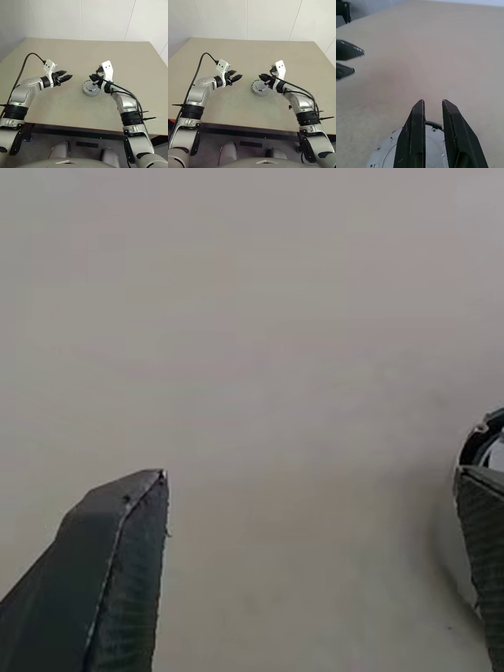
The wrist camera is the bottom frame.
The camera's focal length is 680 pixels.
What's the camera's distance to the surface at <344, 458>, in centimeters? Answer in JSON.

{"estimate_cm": 22.9}

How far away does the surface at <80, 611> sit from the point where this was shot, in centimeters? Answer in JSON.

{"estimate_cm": 6.4}

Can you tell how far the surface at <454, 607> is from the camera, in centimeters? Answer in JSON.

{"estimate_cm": 19.6}

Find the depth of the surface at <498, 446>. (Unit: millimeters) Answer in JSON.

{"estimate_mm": 200}

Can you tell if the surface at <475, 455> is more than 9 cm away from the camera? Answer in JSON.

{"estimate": true}

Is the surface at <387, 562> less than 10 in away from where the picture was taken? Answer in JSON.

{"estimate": true}

